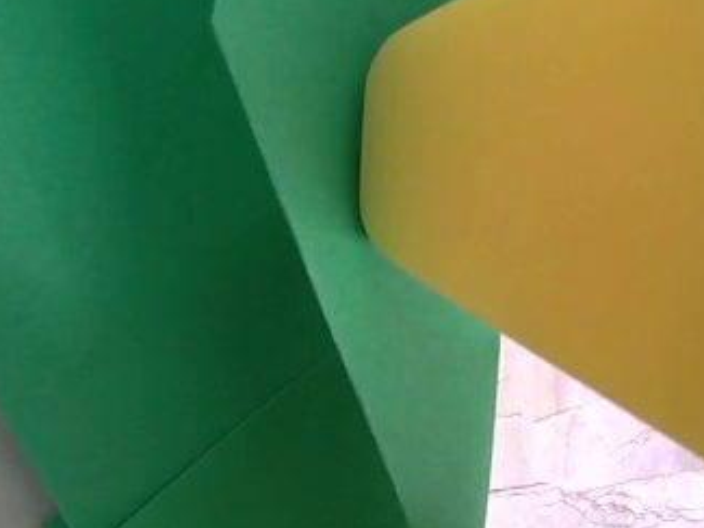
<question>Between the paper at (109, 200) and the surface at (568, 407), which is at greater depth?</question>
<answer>Looks like the surface at (568, 407).</answer>
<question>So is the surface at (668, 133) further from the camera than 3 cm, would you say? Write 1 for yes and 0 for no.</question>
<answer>1</answer>
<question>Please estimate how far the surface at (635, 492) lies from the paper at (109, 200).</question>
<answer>roughly 11.1 cm</answer>
